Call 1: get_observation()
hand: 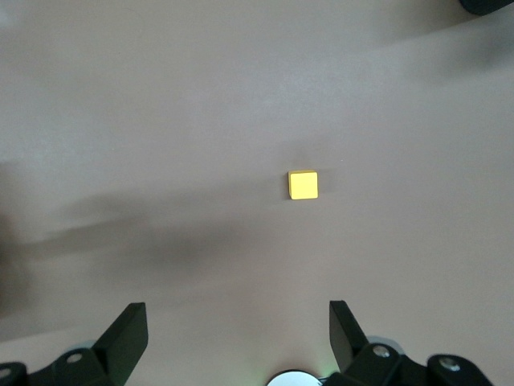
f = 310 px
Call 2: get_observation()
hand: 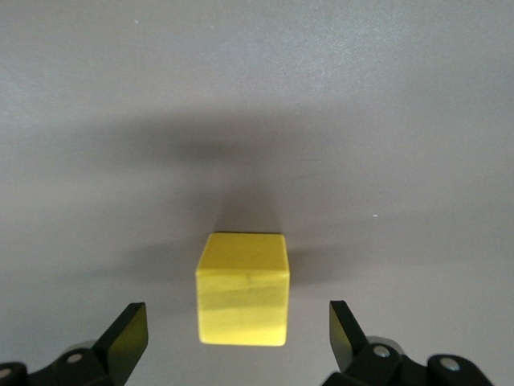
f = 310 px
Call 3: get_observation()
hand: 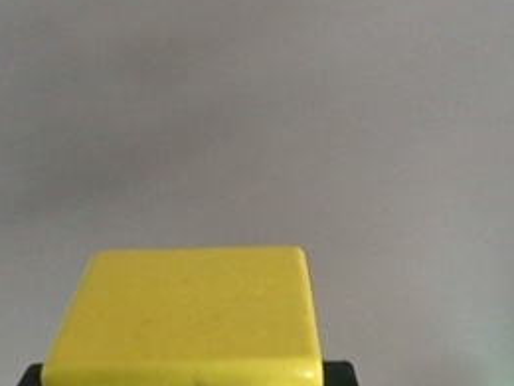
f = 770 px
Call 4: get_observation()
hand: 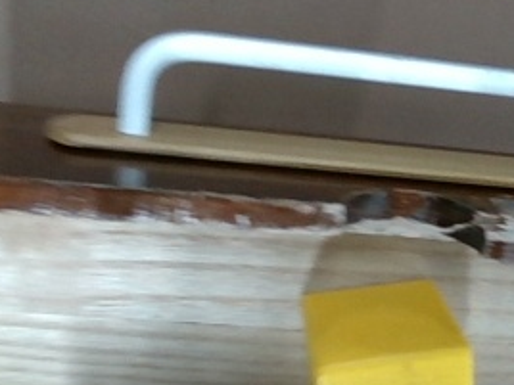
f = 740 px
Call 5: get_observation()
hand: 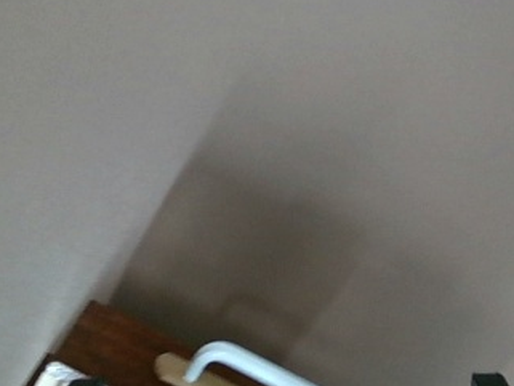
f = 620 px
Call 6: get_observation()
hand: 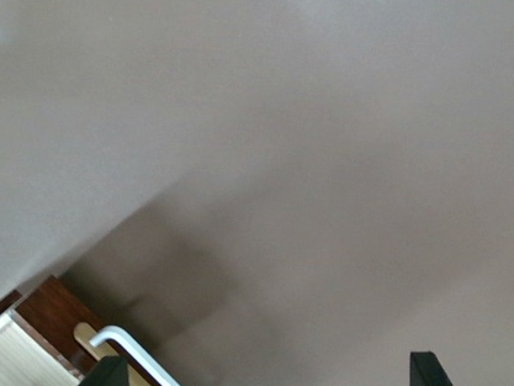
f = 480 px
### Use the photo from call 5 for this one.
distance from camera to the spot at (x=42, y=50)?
Approx. 50.2 cm

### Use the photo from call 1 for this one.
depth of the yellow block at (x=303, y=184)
Approx. 58.6 cm

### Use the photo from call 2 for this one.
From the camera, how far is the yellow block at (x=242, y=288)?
Approx. 16.6 cm

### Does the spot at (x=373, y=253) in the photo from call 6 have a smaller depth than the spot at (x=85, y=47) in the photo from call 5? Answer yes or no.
No

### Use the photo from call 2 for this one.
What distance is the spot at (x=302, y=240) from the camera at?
Approx. 20.9 cm

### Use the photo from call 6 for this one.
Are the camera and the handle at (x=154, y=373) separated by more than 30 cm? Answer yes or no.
Yes

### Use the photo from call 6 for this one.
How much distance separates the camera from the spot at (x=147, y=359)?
Approx. 53.1 cm

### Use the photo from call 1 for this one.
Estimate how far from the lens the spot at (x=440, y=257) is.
Approx. 66.2 cm

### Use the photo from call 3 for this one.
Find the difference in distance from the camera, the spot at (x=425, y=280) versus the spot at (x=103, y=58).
Approx. 9.2 cm

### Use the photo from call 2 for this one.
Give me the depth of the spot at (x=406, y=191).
Approx. 19.7 cm

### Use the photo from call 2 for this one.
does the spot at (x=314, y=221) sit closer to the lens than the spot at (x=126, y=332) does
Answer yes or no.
No

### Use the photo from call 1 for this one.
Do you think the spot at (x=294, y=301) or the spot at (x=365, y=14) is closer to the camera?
The spot at (x=365, y=14)

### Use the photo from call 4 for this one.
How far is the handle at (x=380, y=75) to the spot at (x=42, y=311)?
Approx. 14.4 cm

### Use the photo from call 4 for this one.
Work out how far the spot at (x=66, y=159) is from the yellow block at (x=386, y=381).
Approx. 11.4 cm

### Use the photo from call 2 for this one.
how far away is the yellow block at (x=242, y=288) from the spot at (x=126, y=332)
Approx. 6.0 cm

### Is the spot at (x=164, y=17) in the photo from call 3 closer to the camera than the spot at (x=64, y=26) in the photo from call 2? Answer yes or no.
No

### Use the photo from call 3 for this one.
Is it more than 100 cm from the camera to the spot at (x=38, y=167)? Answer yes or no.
No

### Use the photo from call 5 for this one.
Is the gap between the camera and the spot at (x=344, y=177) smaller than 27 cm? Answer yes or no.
No

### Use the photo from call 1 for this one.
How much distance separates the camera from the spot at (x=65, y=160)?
Approx. 63.0 cm

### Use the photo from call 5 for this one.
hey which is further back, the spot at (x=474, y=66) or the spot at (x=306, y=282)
The spot at (x=306, y=282)

